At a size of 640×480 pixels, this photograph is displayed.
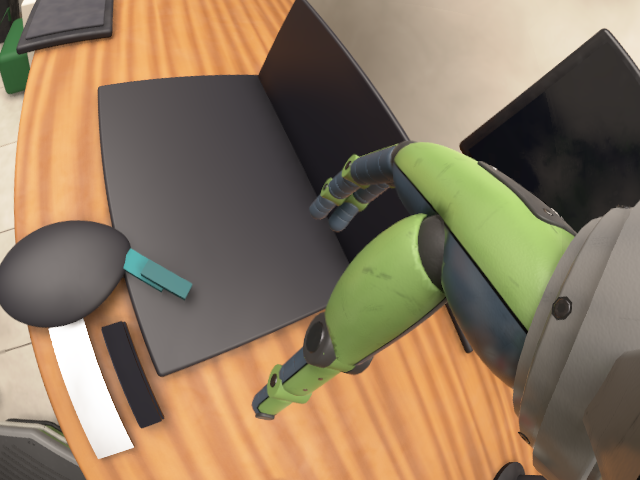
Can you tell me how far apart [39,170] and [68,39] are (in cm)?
32.4

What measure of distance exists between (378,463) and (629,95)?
0.655m

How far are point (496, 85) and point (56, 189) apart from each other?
1.436 m

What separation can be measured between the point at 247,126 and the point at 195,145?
0.338 feet

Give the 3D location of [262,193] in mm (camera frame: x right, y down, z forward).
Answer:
(-86, -70, 452)

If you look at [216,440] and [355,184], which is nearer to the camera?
[355,184]

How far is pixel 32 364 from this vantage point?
66.1 centimetres

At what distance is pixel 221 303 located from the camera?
0.362m

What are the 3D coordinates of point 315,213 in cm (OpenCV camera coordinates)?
(-0.3, -1.9, 22.1)

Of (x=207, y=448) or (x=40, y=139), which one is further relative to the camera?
(x=40, y=139)

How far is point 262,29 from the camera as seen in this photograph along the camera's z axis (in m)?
0.664

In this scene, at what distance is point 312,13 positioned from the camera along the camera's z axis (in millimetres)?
384

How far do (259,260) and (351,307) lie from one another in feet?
1.083

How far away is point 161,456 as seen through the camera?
26.2 cm

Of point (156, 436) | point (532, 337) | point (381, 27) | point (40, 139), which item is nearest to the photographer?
point (532, 337)

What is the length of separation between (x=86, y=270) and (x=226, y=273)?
177 millimetres

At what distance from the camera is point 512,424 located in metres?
0.538

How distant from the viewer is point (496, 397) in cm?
54.3

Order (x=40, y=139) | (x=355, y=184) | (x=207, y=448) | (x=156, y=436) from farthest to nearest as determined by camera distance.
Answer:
(x=40, y=139)
(x=207, y=448)
(x=156, y=436)
(x=355, y=184)

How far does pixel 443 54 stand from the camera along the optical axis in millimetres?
1169

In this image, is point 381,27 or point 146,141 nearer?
point 146,141

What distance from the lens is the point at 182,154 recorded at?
413 mm

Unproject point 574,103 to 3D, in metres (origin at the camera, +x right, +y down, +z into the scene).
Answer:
(0.377, -0.202, 0.315)
